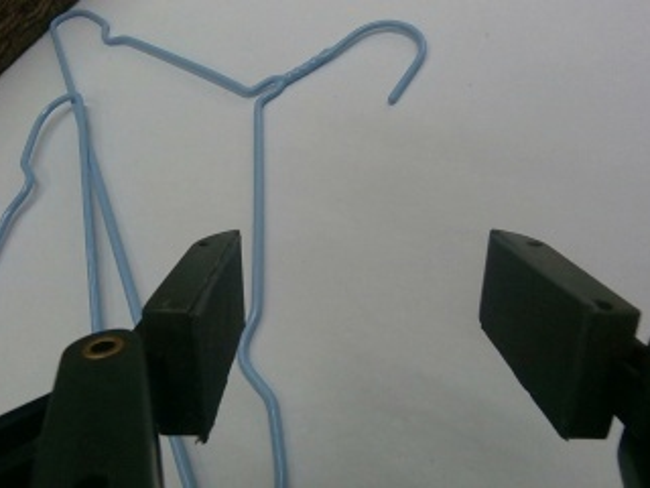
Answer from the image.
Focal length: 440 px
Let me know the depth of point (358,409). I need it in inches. 6.4
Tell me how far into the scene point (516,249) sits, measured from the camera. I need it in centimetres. 9.2
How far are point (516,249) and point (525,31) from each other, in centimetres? 19.7
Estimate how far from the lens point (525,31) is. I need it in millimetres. 236
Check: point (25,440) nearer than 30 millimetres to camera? no
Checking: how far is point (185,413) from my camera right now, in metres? 0.072
